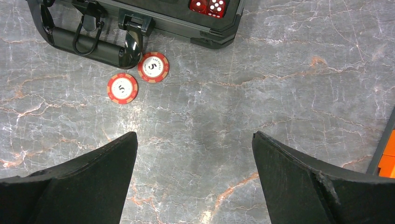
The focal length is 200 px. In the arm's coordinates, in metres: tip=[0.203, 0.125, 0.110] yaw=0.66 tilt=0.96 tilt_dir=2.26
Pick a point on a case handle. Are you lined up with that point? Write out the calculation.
Case handle: at (79, 44)
Spot straight below the gripper: (198, 131)
Gap right in the picture ≈ -0.142 m
Gap up in the picture ≈ 0.104 m
Picture right, in the arm's axes = (cos(yaw), sin(yaw)) = (cos(0.66), sin(0.66)) = (0.790, 0.613)
Picture up, in the arm's axes = (-sin(yaw), cos(yaw)) = (-0.613, 0.790)
Move = gap right × picture right + gap up × picture up = -0.142 × (0.790, 0.613) + 0.104 × (-0.613, 0.790) = (-0.176, -0.005) m
New position = tip + move = (0.203, 0.125) + (-0.176, -0.005) = (0.027, 0.120) m
Distance to move = √((-0.176)² + (-0.005)²) = 0.176 m
Lined up (within 0.02 m)? 0.176 ≥ 0.02, so no
